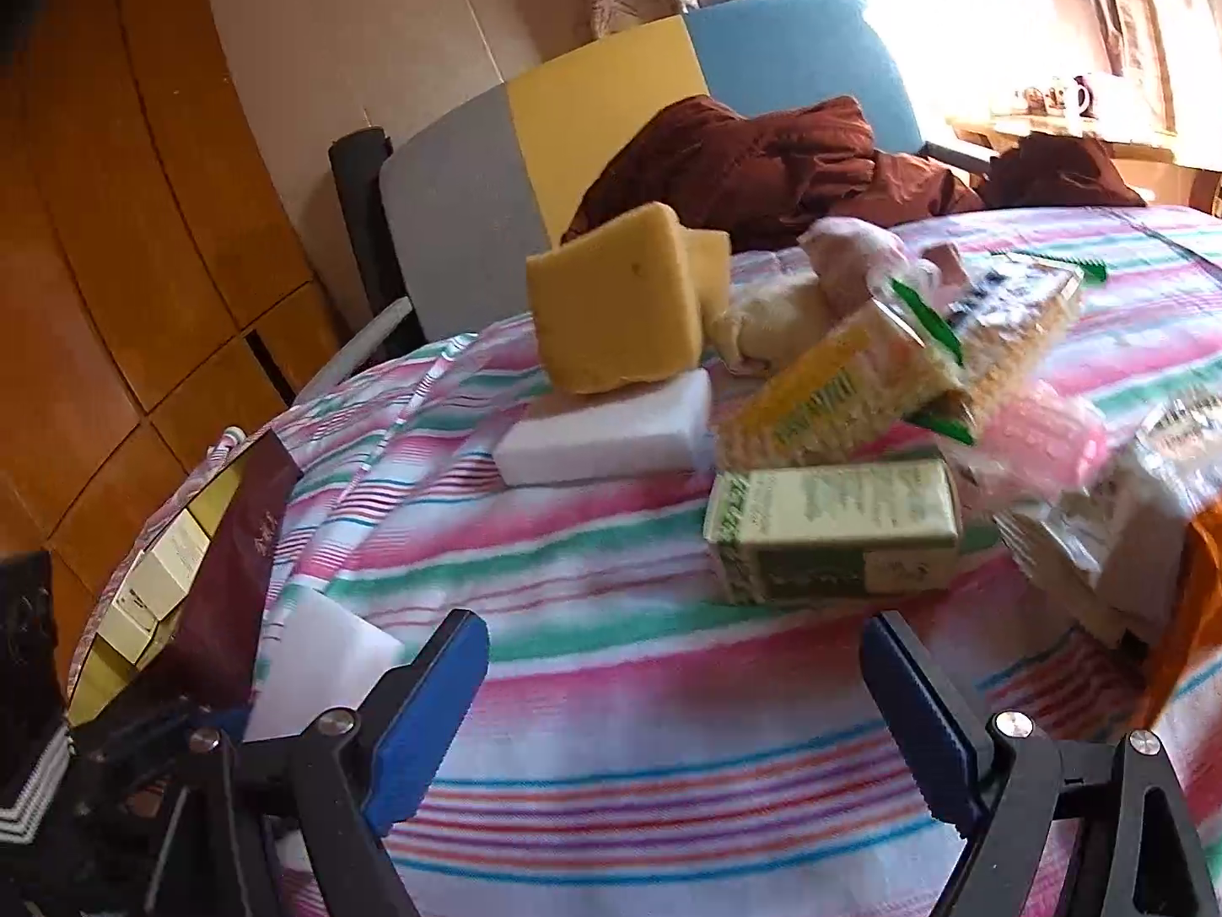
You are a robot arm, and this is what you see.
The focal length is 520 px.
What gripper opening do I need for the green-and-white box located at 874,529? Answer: about 0.039 meters
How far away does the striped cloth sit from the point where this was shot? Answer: about 0.121 meters
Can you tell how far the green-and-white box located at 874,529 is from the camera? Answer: about 0.130 meters
